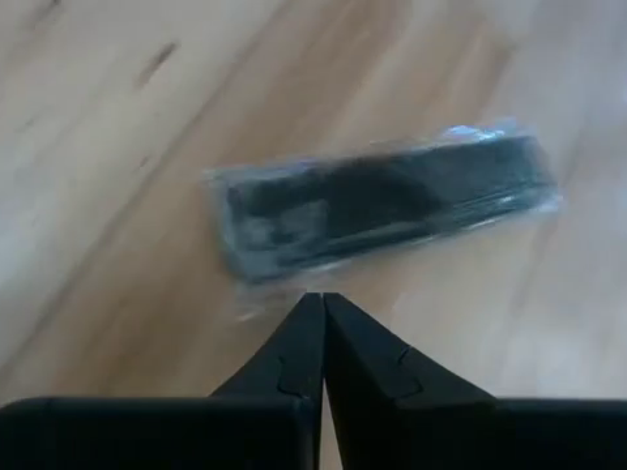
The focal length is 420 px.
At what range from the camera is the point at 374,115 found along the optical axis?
0.140 m

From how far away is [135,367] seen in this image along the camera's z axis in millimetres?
97

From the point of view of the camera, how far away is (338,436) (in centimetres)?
8.6

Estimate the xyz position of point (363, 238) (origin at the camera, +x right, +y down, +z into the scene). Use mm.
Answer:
(15, 1, 130)

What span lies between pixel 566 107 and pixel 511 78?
3.3 centimetres

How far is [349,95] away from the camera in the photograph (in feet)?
0.447

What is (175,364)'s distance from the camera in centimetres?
10.1

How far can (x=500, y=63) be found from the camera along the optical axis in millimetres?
172

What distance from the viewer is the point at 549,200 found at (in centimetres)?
17.1

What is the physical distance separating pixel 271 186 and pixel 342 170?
25 millimetres

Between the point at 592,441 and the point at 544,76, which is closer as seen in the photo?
the point at 592,441

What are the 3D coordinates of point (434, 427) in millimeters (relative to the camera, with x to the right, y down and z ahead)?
(13, 21, 46)

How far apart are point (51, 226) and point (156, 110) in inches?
1.54

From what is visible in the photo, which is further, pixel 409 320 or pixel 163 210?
pixel 409 320

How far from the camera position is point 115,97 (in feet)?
0.342

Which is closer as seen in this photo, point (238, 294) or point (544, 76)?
point (238, 294)

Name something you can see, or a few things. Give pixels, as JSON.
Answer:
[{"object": "clear wrapper", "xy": [380, 204]}]

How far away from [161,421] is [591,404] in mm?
36
